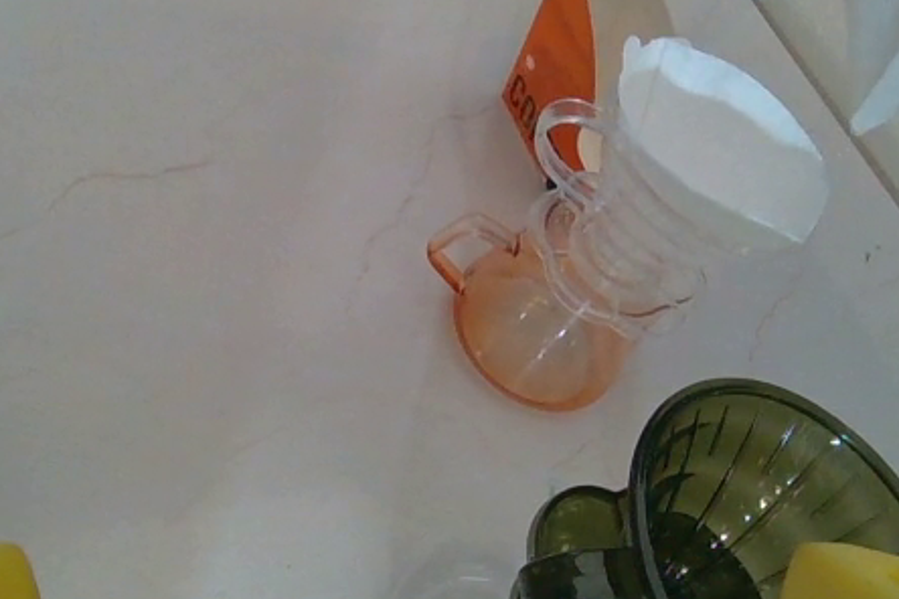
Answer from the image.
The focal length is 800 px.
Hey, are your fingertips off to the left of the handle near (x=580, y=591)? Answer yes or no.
yes
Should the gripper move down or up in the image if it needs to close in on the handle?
down
